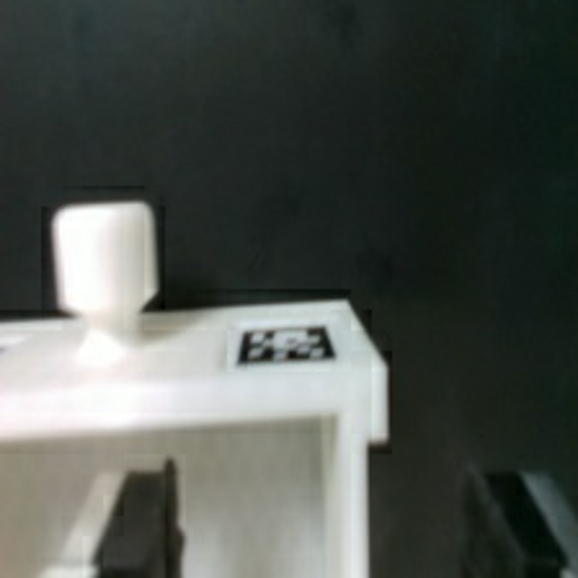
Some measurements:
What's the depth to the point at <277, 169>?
11.4 cm

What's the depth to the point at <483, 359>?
12.2 cm

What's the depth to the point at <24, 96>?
10.9 cm

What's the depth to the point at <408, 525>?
12.7 cm

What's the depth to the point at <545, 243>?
11.9 cm

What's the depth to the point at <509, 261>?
11.9 cm

